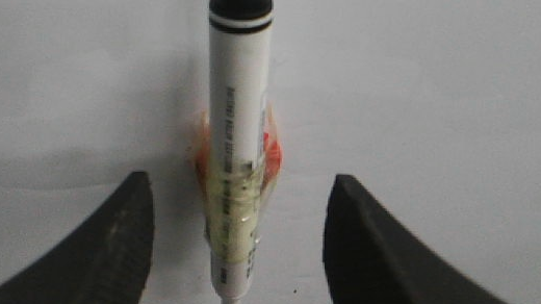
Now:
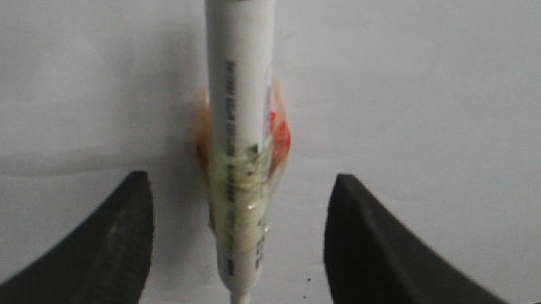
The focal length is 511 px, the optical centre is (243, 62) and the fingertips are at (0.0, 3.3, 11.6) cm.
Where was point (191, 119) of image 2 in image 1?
[191, 138]
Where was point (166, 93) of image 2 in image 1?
[167, 113]
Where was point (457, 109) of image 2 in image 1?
[441, 128]
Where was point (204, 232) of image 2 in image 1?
[198, 244]
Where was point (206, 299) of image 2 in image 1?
out of view
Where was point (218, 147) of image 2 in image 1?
[217, 164]
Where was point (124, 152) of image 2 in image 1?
[126, 168]
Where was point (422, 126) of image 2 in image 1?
[408, 144]
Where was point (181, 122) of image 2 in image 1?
[181, 140]
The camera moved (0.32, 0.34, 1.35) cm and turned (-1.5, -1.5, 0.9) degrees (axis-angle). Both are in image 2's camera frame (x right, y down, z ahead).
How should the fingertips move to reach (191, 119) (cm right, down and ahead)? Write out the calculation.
Match in image 1: (191, 138)
Lens distortion: small
Corrected for the turn = (191, 138) rotated by (1.5, 1.5, -0.9) degrees = (206, 125)
Disparity in x = 206 - 191 = 15 px
Pixels from centre = 206 - 243 = -37 px
Depth = (focal length × move right - pixels from centre × move ahead) / disparity = (511 × 0.32 - (-37) × 1.35) / 15 = (163.52 - (-49.95)) / 15 = 213.47 / 15 = 14.2 cm
Right of the camera = (x - centre x) × depth / focal length = (191 - 243) × 14.2 / 511 = -1.4 cm
Down from the camera = (y - centre y) × depth / focal length = (119 - 62) × 14.2 / 511 = 1.6 cm
Offset = (right, down, depth) - fingertips = (-1.4, 1.6, 14.2) - (0.0, 3.3, 11.6) = (-1.4, -1.7, 2.6) cm
Is that point where the fingertips would close? no
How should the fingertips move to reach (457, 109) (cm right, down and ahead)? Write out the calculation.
Match in image 1: (441, 128)
Lens distortion: small
Corrected for the turn = (441, 128) rotated by (1.5, 1.5, -0.9) degrees = (457, 112)
Disparity in y = 112 - 109 = 3 px, too small to triangulate
Depth by eye ≈ 17.8 cm
Right of the camera = (x - centre x) × depth / focal length = (457 - 243) × 17.8 / 511 = 7.5 cm
Down from the camera = (y - centre y) × depth / focal length = (109 - 62) × 17.8 / 511 = 1.6 cm
Offset = (right, down, depth) - fingertips = (7.5, 1.6, 17.8) - (0.0, 3.3, 11.6) = (7.5, -1.7, 6.2) cm
Is that point where the fingertips would close? no
